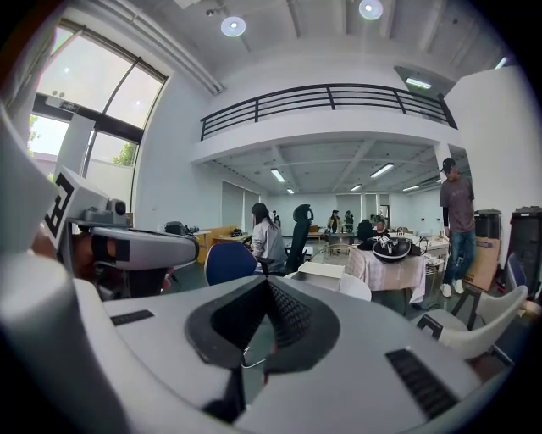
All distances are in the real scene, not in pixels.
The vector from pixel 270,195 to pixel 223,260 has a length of 4.7 m.
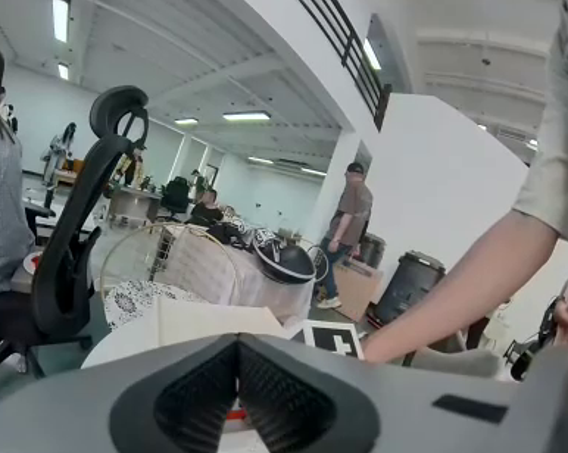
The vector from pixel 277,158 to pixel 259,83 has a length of 2.7 m.
